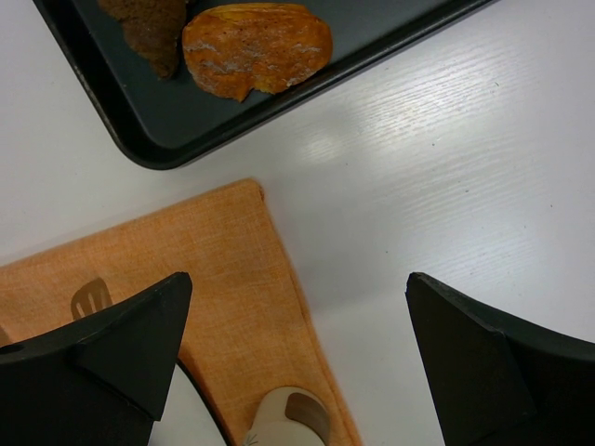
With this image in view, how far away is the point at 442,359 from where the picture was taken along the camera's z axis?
0.364 feet

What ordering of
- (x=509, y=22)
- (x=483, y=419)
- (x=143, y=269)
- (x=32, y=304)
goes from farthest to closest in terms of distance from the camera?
(x=32, y=304) → (x=143, y=269) → (x=509, y=22) → (x=483, y=419)

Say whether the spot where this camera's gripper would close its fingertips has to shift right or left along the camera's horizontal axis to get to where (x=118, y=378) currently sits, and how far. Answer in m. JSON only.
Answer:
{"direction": "left", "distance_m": 0.045}

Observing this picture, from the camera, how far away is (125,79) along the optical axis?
28.0 cm

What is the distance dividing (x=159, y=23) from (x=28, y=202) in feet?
0.646

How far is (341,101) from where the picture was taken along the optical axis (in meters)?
0.268

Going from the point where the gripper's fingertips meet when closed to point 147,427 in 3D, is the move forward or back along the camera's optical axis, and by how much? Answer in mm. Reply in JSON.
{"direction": "back", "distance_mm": 40}

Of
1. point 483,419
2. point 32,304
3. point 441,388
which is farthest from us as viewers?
point 32,304

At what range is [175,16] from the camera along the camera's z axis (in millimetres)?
243

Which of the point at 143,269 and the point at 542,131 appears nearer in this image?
the point at 542,131

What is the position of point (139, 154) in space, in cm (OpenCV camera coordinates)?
(-12.4, -5.5, 27.5)

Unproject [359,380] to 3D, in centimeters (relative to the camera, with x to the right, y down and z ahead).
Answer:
(4.8, 13.5, 32.1)

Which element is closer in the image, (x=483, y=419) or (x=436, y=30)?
(x=483, y=419)

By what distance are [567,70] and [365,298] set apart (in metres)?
0.218

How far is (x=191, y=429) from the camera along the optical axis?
0.335m

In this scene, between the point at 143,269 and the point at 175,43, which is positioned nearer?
the point at 175,43

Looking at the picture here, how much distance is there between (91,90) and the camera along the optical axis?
0.263m

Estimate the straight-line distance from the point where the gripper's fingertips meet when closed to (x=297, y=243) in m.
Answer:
0.149

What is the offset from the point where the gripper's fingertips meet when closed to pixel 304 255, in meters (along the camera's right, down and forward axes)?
(0.003, 0.001, 0.150)

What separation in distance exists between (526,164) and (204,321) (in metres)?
0.281

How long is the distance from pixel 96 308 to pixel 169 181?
0.130 metres

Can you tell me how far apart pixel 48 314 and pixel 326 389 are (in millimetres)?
255

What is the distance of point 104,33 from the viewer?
10.76 inches

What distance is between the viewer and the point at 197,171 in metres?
0.292

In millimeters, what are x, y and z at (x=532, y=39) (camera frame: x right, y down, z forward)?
(155, -128, 245)

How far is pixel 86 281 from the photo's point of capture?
0.304 meters

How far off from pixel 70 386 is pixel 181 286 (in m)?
0.067
